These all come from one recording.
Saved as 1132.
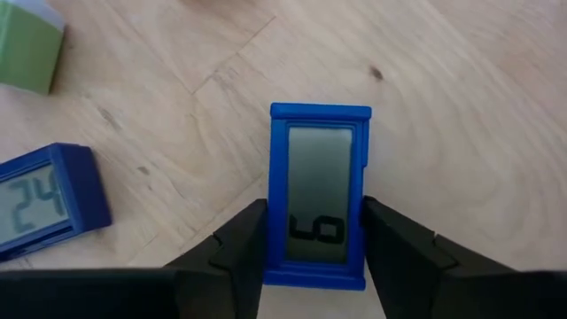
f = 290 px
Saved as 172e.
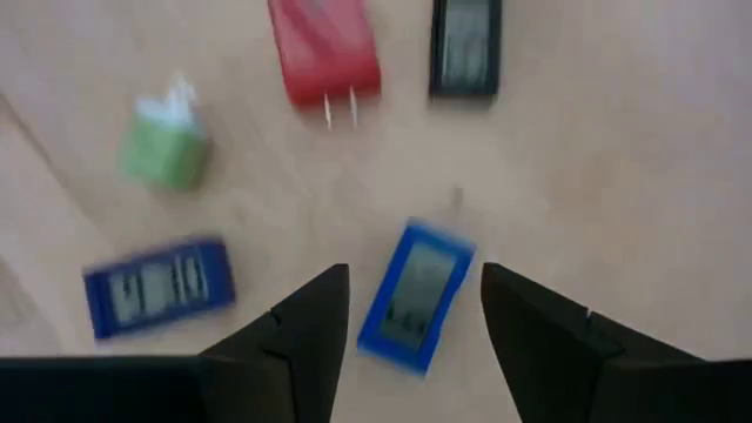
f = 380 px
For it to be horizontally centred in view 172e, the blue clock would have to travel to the right.
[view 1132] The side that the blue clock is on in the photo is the left.
